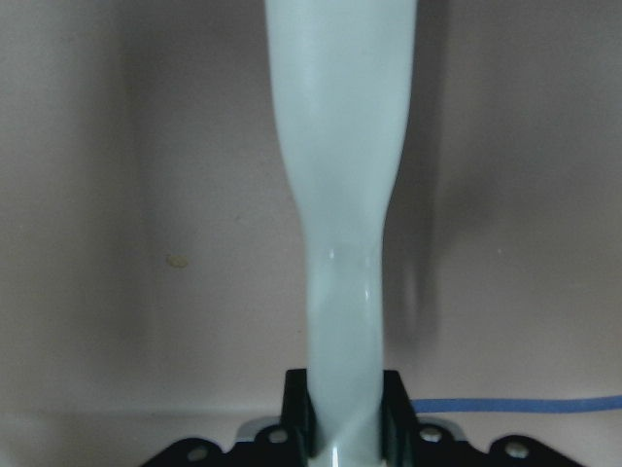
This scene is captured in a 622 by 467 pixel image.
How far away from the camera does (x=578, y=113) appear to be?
0.621 ft

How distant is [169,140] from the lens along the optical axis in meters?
0.19

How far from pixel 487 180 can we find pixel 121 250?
0.17 metres

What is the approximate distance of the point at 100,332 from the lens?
8.98 inches

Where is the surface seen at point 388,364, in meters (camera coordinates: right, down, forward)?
(0.040, 0.069, 0.240)

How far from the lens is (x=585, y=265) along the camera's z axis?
0.718ft

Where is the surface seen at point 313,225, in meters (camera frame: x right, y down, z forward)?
(0.000, -0.003, 0.140)

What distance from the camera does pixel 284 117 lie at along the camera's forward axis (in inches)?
5.52

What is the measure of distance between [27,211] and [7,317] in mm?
61

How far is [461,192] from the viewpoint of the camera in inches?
7.96

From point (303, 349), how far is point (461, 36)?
0.16 m

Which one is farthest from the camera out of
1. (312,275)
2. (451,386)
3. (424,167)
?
(451,386)

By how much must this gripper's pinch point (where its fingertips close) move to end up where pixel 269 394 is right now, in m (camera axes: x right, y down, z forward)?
(-0.036, 0.030, 0.086)

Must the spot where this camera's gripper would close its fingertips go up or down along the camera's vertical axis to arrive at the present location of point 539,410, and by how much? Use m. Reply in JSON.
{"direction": "down", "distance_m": 0.042}

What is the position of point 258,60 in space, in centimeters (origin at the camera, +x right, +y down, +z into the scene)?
(-2.2, -6.9, 17.8)

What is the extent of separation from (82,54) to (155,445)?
0.688ft

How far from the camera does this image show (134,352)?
0.766ft

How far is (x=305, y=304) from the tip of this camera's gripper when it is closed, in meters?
0.07

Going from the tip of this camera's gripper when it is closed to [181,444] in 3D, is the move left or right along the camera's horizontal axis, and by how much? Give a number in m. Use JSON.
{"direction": "left", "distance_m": 0.044}

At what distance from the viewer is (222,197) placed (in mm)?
200

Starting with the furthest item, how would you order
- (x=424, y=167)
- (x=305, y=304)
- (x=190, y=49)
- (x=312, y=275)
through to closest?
1. (x=305, y=304)
2. (x=424, y=167)
3. (x=190, y=49)
4. (x=312, y=275)

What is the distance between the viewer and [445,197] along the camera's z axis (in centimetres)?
20.3

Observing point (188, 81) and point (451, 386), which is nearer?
point (188, 81)

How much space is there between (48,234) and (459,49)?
0.20 metres

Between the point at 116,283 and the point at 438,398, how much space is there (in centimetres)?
18.1

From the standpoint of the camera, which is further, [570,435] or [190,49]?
[570,435]
